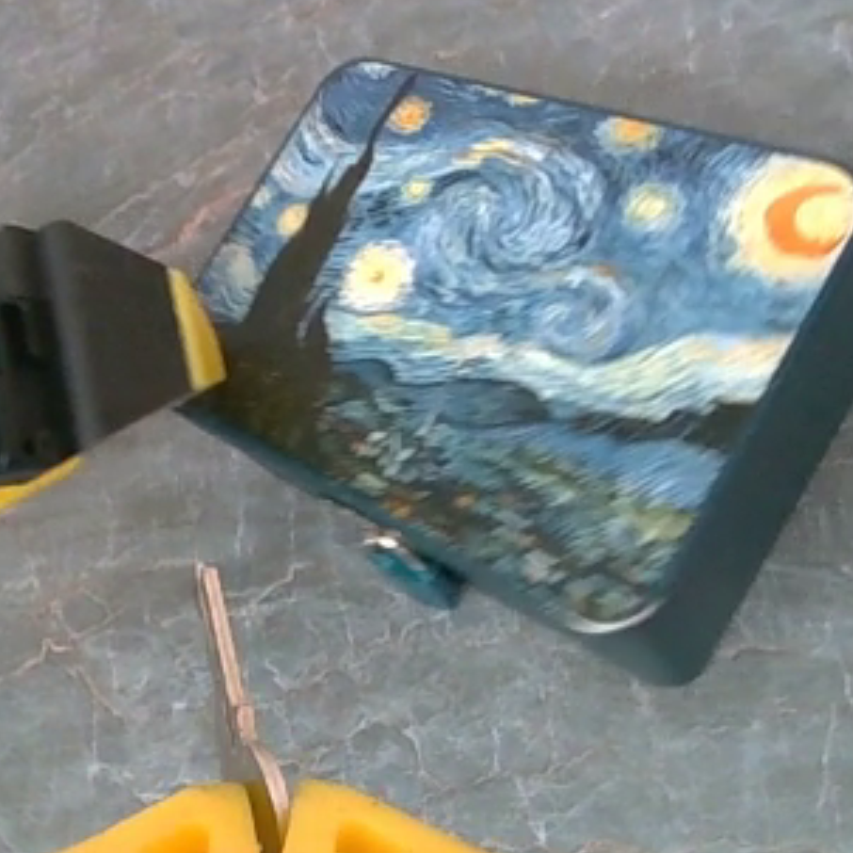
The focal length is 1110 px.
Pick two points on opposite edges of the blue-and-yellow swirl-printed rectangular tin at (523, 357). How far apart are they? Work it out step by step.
Actual size: about 15.3 cm
Opposite edges: (438, 604), (609, 111)
Apparent size = sqrt((609 - 438)^2 + (604 - 111)^2) = 522 px
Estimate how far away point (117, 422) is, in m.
0.28
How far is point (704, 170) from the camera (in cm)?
27.9
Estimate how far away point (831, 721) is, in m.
0.28
